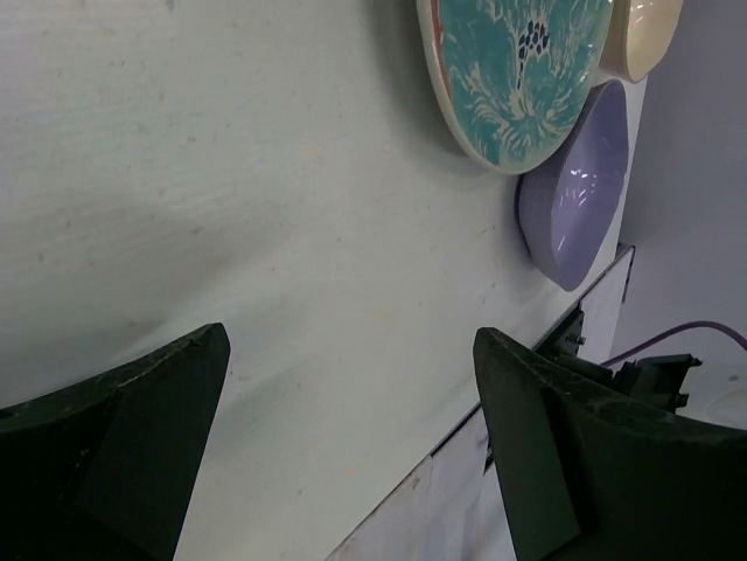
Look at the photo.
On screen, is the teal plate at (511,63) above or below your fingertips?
above
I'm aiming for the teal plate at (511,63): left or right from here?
right
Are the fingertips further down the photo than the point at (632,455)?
no
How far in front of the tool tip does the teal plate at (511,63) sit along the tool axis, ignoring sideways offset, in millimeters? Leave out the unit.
184
